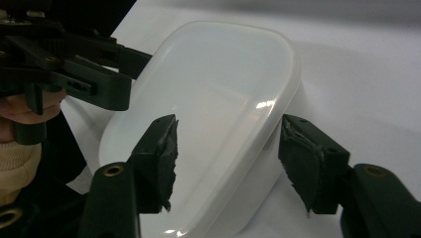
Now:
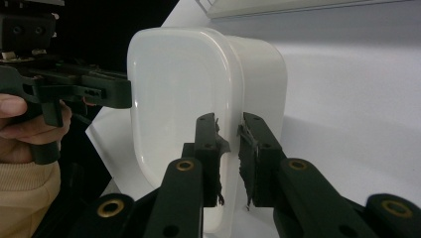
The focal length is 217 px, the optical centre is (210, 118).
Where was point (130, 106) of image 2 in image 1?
moved
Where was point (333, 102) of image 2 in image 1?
[342, 97]
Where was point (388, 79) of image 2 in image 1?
[416, 74]
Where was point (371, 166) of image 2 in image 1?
hidden
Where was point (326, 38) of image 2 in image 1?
[340, 14]
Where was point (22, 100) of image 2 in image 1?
out of view
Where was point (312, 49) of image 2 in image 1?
[322, 27]
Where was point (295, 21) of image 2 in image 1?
out of view
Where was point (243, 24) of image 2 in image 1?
out of view
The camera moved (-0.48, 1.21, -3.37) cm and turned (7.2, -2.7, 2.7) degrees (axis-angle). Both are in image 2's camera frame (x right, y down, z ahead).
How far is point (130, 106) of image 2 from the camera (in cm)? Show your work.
In image 1: it moved, so can't triangulate
Depth by eye ~ 18.6 cm
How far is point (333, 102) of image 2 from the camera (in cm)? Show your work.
In image 1: (342, 97)
Lens distortion: small
With the camera's turn undone = (342, 97) rotated by (-7.2, 2.7, -2.7) degrees = (355, 118)
Disparity in x = 355 - 333 = 22 px
Pixels from centre = 355 - 210 = 145 px
Depth = (focal length * move right - pixels from centre * move ahead) / disparity = (217 * (-0.48) - 145 * (-3.37)) / 22 = (-104.16 - (-488.65)) / 22 = 384.49 / 22 = 17.5 cm
